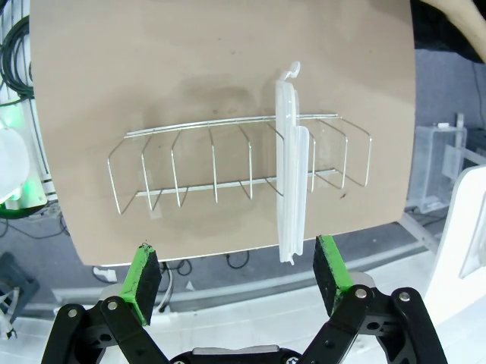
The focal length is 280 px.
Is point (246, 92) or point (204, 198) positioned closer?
point (246, 92)

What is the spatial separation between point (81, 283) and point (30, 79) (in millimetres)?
1442

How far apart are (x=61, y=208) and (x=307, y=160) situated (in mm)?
372

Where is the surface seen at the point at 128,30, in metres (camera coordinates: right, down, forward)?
(-0.148, -0.206, 0.298)

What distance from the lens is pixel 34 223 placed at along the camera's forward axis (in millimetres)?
1266

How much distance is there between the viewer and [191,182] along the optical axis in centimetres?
38.9

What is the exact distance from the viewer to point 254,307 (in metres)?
1.534

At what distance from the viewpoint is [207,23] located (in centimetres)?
31.2

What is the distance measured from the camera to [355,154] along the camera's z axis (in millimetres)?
414

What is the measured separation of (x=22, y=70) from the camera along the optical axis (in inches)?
15.15

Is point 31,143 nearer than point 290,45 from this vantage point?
No

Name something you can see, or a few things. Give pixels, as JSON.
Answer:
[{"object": "wire rack", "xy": [235, 164]}]

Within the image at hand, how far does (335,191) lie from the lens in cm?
43.2

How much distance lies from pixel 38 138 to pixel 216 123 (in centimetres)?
38.2

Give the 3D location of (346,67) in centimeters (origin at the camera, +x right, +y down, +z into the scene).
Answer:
(15.2, -17.6, 36.0)

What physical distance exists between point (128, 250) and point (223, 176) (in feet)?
0.648

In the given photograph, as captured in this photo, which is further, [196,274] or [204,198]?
[196,274]

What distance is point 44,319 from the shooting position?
141.6cm
